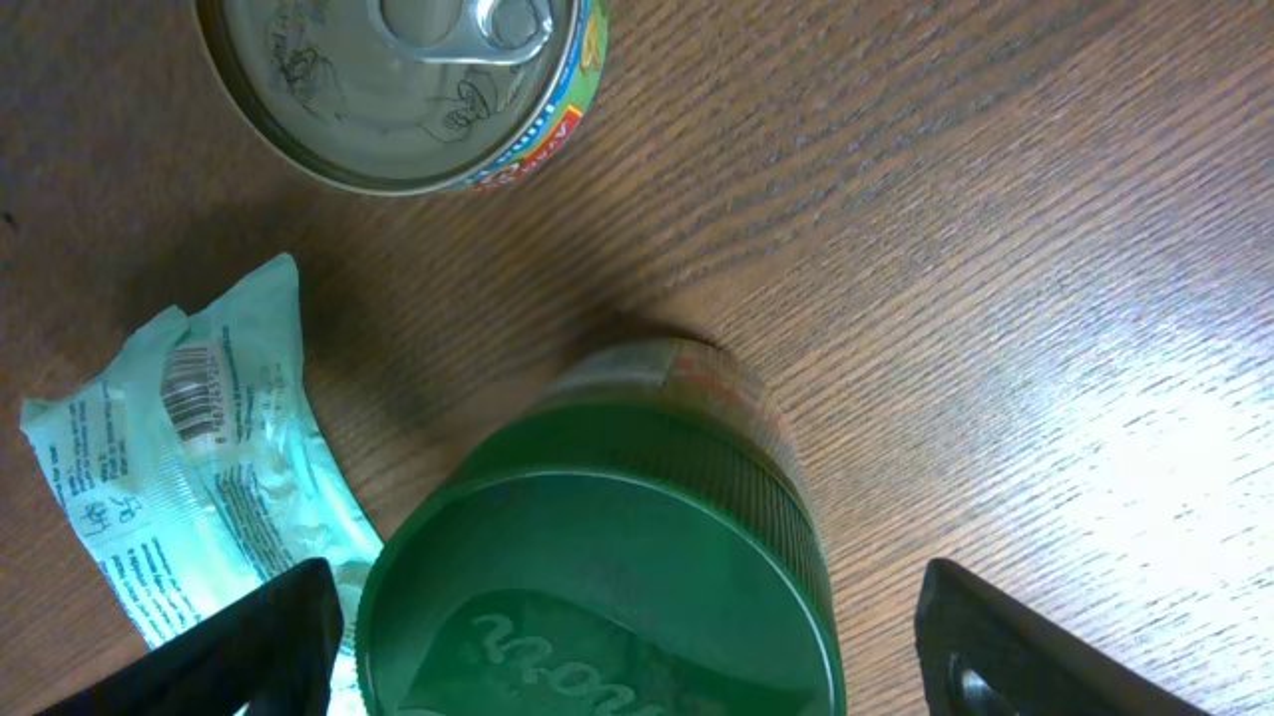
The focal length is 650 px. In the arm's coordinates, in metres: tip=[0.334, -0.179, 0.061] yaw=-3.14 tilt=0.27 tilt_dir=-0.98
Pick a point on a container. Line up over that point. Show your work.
Container: pixel (391, 122)
Going straight down, the gripper lands at: (629, 593)
Gap right in the picture ~ -0.053 m
Gap up in the picture ~ 0.072 m
Picture right, in the arm's axes = (cos(yaw), sin(yaw)) = (cos(-3.14), sin(-3.14)) = (-1.000, -0.002)
Picture up, in the arm's axes = (-sin(yaw), cos(yaw)) = (0.002, -1.000)
Move = gap right * picture right + gap up * picture up = -0.053 * (-1.000, -0.002) + 0.072 * (0.002, -1.000) = (0.053, -0.072) m
New position = tip + move = (0.334, -0.179) + (0.053, -0.072) = (0.387, -0.251) m
Length of the move = sqrt(0.053**2 + (-0.072)**2) = 0.089 m
Lined up already (within 0.02 m)? 0.089 >= 0.02, so no
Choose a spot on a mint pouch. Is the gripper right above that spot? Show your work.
Mint pouch: pixel (188, 464)
Going straight down, the gripper lands at: (629, 593)
Gap right in the picture ~ -0.103 m
Gap up in the picture ~ 0.001 m
Picture right, in the arm's axes = (cos(yaw), sin(yaw)) = (cos(-3.14), sin(-3.14)) = (-1.000, -0.002)
Picture up, in the arm's axes = (-sin(yaw), cos(yaw)) = (0.002, -1.000)
Move = gap right * picture right + gap up * picture up = -0.103 * (-1.000, -0.002) + 0.001 * (0.002, -1.000) = (0.103, -0.001) m
New position = tip + move = (0.334, -0.179) + (0.103, -0.001) = (0.437, -0.180) m
Length of the move = sqrt(0.103**2 + (-0.001)**2) = 0.103 m
Lined up (within 0.02 m)? 0.103 >= 0.02, so no
